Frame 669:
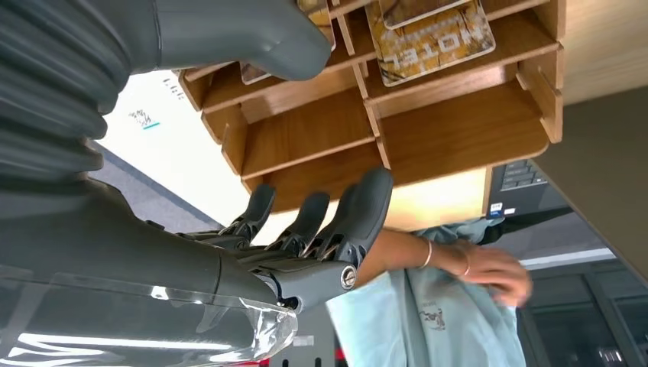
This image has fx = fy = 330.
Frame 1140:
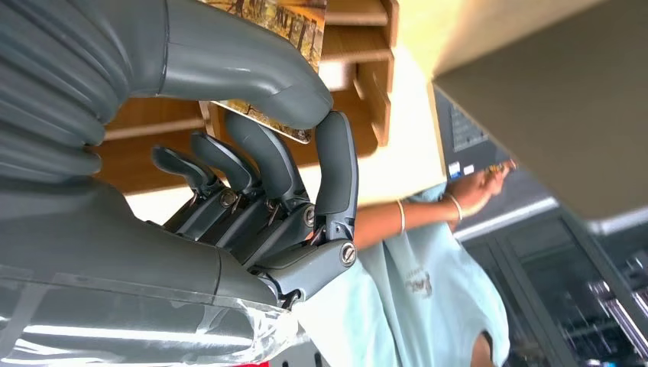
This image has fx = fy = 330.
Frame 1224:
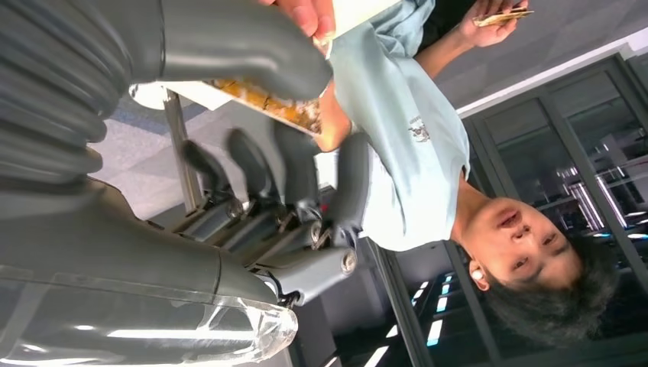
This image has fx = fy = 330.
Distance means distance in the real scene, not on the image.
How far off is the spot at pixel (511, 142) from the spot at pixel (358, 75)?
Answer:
about 337 cm
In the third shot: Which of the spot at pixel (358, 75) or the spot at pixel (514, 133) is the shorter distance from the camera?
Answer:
the spot at pixel (358, 75)
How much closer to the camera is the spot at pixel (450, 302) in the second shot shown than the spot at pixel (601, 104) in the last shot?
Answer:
266 cm
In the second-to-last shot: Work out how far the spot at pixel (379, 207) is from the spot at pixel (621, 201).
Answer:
about 44 cm
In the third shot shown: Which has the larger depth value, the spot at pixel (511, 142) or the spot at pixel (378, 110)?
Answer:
the spot at pixel (511, 142)
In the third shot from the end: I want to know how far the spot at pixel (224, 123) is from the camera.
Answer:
about 23 cm
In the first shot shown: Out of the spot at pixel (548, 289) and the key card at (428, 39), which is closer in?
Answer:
the key card at (428, 39)
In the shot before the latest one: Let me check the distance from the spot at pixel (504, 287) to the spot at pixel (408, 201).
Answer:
about 312 cm
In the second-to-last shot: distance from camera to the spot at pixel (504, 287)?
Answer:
about 313 cm
